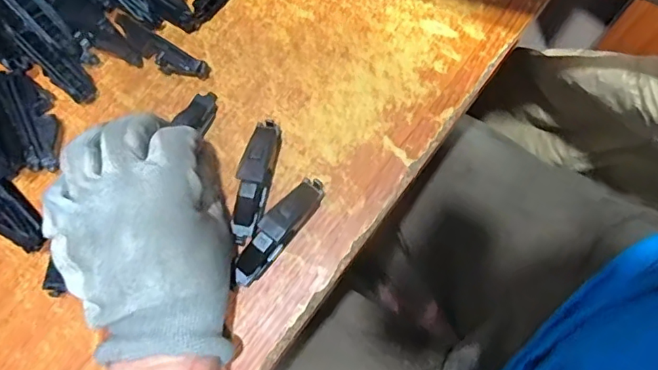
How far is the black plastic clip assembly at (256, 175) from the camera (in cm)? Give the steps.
Edges: (269, 120), (237, 244)
True size ≈ 8.4 cm
Size in pixels = sqrt((269 - 237)^2 + (244 - 120)^2) = 128 px
Focal length ≈ 520 px
Depth = focal length * true size / size in pixels = 520 * 8.4 / 128 = 34.1 cm
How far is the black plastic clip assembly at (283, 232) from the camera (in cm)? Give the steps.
Edges: (320, 181), (235, 284)
True size ≈ 8.5 cm
Size in pixels = sqrt((320 - 235)^2 + (284 - 181)^2) = 134 px
Depth = focal length * true size / size in pixels = 520 * 8.5 / 134 = 33.0 cm
